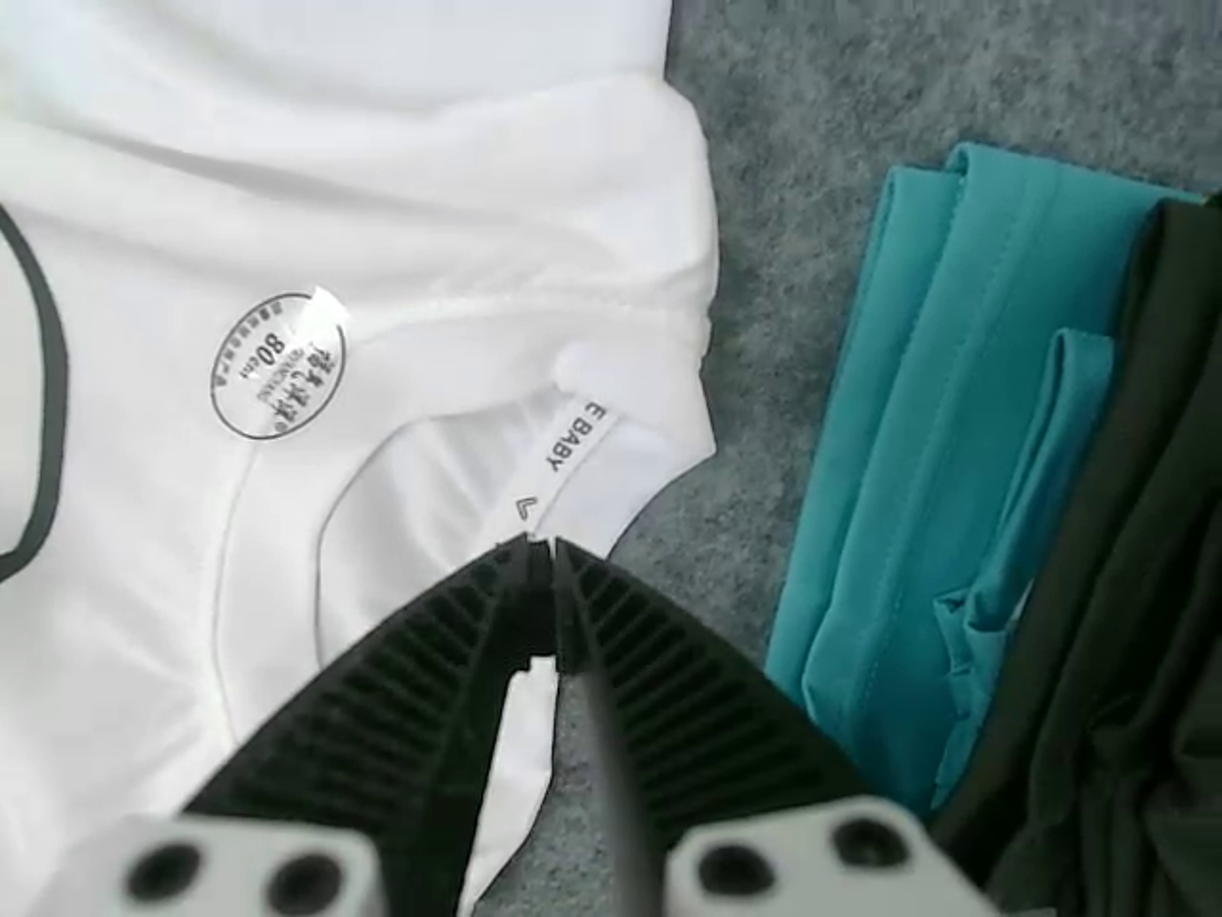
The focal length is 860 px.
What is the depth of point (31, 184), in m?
0.15
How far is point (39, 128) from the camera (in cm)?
15.1
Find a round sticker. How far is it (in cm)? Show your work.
Location: (277, 362)
Edges: (222, 423), (341, 304)
Span in pixels = √((341 − 222)² + (423 − 304)²) = 168 px
Actual span ≈ 3.4 cm
Distance = focal length × actual span / span in pixels = 860 × 3.4 / 168 = 17.4 cm
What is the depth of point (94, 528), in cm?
17.6
